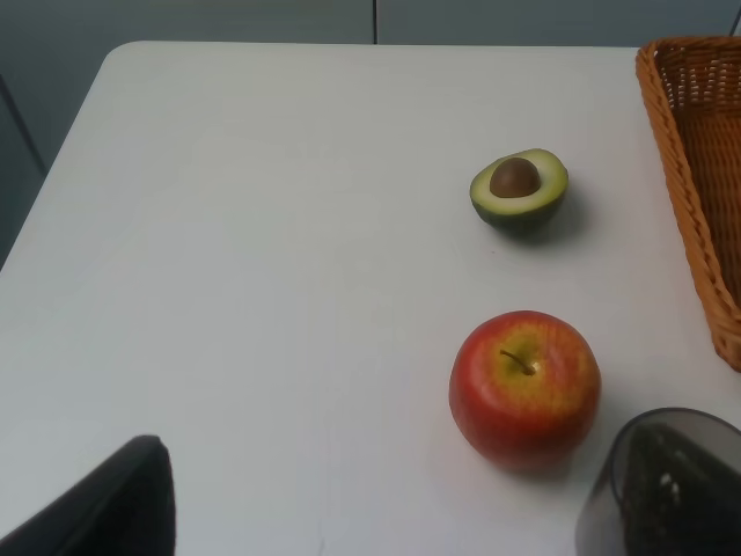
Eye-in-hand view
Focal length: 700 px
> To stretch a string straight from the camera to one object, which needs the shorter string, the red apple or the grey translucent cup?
the grey translucent cup
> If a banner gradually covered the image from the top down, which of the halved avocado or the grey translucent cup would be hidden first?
the halved avocado
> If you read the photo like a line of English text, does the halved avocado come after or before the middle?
after
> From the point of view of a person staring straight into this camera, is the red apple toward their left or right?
left
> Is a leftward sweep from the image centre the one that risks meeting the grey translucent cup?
no
